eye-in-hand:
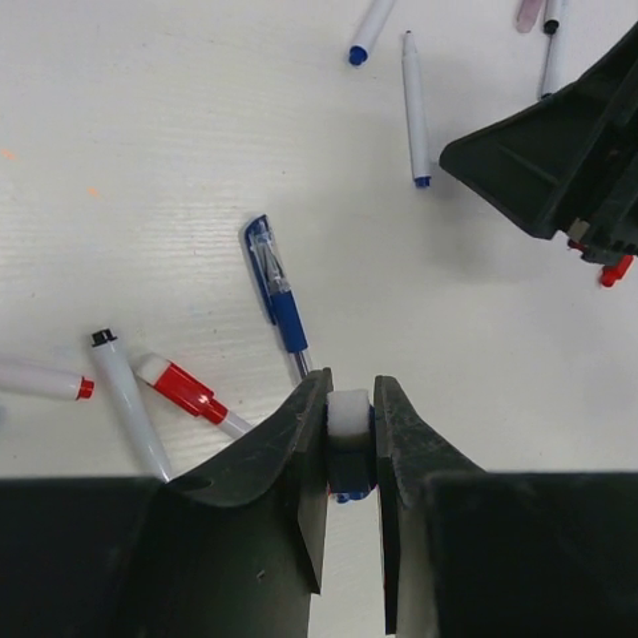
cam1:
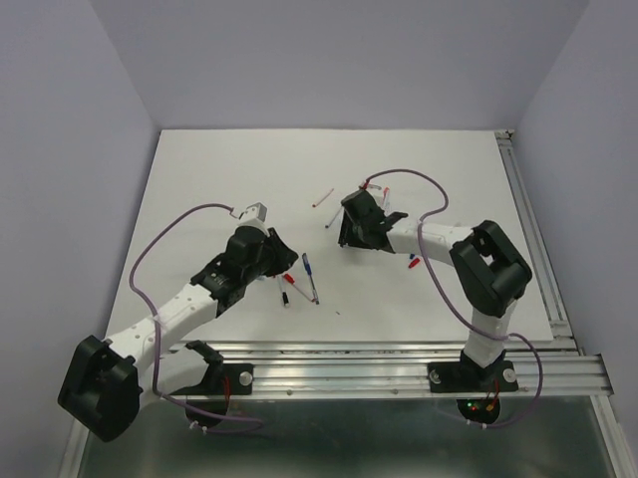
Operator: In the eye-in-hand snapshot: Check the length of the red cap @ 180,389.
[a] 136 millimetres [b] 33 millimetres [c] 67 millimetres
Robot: [b]
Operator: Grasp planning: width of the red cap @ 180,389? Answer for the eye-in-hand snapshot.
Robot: 13 millimetres
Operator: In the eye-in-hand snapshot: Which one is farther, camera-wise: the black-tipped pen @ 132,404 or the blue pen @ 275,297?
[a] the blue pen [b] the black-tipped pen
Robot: [a]
